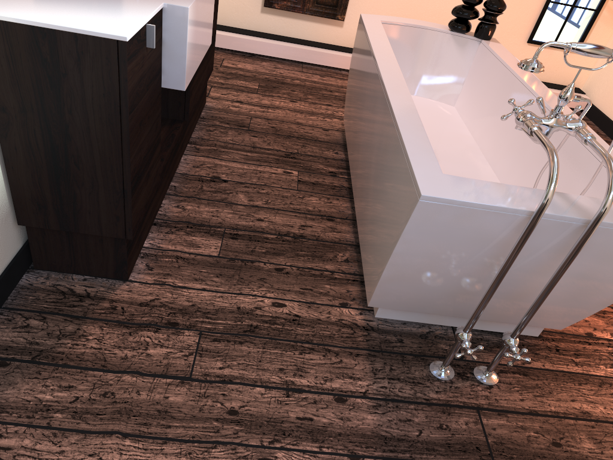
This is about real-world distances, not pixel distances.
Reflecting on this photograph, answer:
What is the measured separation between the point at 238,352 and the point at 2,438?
682mm

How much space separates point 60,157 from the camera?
60.6 inches

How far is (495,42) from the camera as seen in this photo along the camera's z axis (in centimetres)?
300

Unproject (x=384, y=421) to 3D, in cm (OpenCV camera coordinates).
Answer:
(24, 52, 161)

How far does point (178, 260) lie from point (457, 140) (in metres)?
1.55

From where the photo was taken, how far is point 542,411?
1743mm

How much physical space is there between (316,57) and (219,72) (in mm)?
878

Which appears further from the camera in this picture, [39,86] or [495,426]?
[495,426]

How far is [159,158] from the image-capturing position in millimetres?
1980

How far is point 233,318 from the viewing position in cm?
183

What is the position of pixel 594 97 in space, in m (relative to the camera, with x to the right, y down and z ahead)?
(2.42, -1.29, 4.45)

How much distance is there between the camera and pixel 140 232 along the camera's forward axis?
6.45ft

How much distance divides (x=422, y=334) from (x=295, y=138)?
160 centimetres

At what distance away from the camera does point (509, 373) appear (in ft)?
6.08

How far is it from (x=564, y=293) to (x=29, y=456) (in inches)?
63.1

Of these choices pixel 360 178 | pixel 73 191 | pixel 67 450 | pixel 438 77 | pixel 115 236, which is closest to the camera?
pixel 67 450

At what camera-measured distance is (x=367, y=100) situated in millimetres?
2346

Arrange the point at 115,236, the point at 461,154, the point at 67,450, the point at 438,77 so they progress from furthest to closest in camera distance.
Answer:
the point at 438,77 > the point at 461,154 > the point at 115,236 > the point at 67,450

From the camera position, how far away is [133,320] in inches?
68.7

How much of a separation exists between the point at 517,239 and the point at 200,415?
3.34 ft

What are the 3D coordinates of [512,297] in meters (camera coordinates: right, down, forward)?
(0.67, 0.15, 1.72)

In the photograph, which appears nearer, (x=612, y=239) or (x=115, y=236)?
(x=612, y=239)
